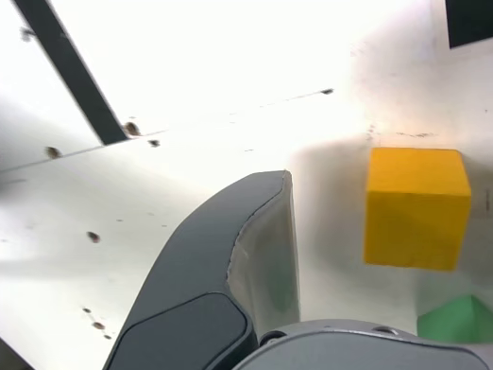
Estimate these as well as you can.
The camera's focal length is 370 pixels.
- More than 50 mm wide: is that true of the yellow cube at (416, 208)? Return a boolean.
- False
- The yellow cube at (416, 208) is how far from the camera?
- 14.3 cm.
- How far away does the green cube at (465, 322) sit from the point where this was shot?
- 20.9 cm.
